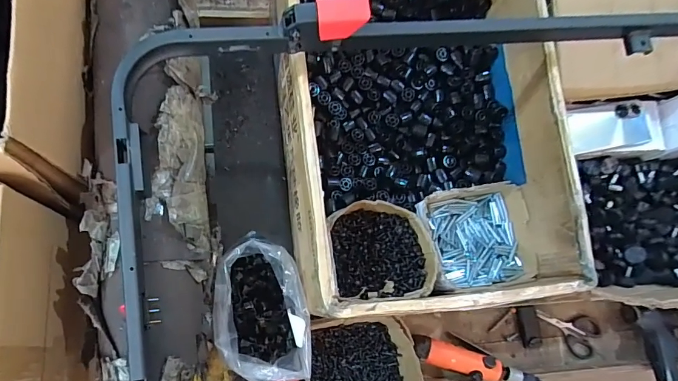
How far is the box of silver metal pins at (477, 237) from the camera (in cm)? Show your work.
Opposite edges: (422, 223), (526, 205)
Real size ≈ 16.1 cm
Size in the image = sqrt((526 - 422)^2 + (223 - 205)^2) = 106 px
Focal length ≈ 410 px
Depth = focal length * real size / size in the image = 410 * 16.1 / 106 = 62.3 cm
